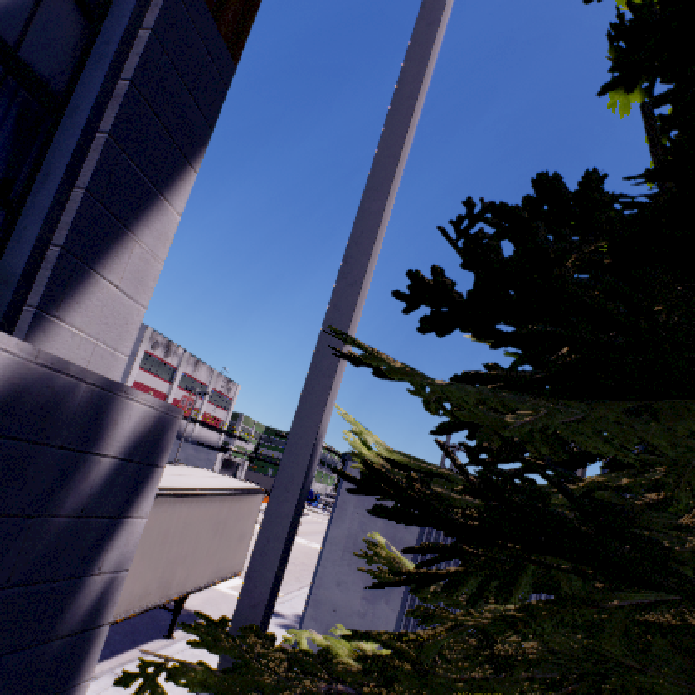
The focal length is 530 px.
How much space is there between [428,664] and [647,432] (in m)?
1.55

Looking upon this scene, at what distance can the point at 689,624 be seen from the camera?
1.64 m

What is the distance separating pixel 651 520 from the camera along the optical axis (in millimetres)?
2380

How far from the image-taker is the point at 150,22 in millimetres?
1919

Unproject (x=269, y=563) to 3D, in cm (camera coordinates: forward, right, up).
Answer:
(294, -45, -125)

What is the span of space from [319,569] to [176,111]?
4601mm

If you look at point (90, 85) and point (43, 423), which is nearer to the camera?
point (43, 423)

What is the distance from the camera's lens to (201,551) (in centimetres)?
1347

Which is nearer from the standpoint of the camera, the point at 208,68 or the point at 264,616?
the point at 208,68

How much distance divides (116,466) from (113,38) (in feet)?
4.75

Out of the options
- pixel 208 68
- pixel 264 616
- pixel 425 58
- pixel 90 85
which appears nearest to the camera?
pixel 90 85

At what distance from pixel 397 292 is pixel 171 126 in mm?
1139

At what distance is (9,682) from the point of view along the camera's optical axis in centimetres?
152

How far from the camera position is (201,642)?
2.32 meters

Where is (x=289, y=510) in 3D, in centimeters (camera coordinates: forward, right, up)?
(302, -34, -96)

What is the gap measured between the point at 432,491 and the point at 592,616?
2.89 feet

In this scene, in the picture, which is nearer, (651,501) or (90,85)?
(90,85)

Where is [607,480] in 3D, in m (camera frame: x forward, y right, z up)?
(3.07, 1.51, -0.79)

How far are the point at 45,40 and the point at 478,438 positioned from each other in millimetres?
1801

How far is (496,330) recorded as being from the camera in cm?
233

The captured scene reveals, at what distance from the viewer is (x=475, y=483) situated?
1242 millimetres

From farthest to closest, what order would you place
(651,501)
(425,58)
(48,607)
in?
1. (425,58)
2. (651,501)
3. (48,607)

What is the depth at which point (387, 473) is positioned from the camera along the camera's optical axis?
1.43 m
